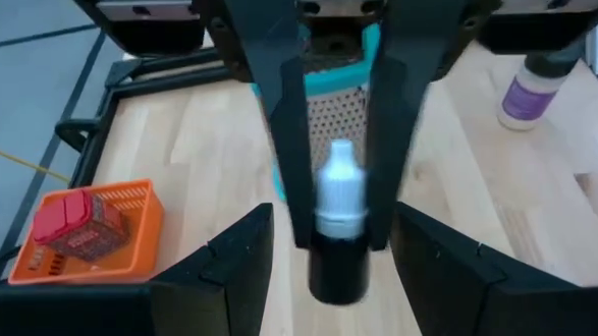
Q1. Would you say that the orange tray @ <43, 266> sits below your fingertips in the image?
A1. yes

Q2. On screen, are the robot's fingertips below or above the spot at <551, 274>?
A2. above

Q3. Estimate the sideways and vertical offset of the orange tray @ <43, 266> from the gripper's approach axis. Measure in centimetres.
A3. 31.6 left, 20.2 down

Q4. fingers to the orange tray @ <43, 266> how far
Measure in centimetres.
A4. 43.7

